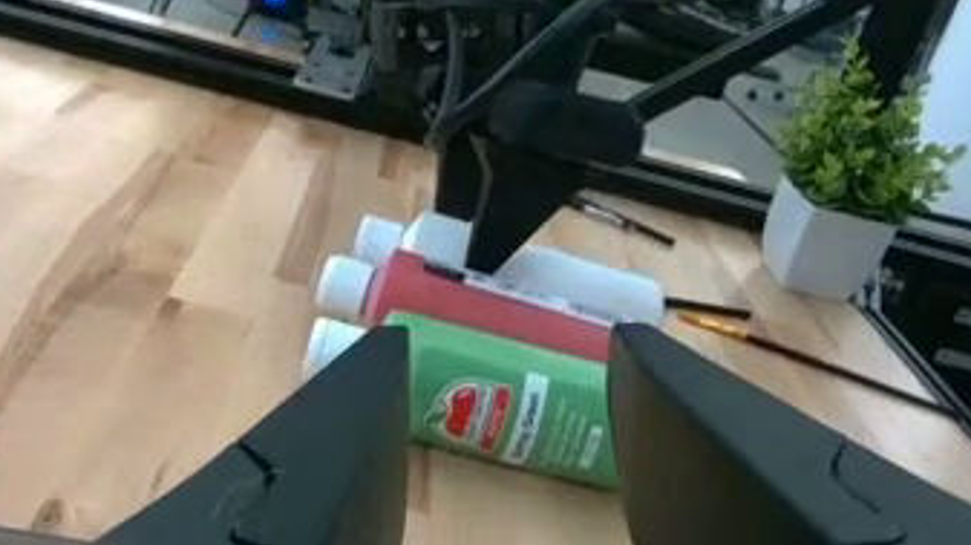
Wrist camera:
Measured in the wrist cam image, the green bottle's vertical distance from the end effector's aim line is 0.145 m down.
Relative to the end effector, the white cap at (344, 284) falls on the left.
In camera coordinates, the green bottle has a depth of 0.368 m.
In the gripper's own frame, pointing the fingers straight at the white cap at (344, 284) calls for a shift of 0.053 m left and 0.135 m down.
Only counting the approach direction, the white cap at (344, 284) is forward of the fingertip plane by 0.305 m.
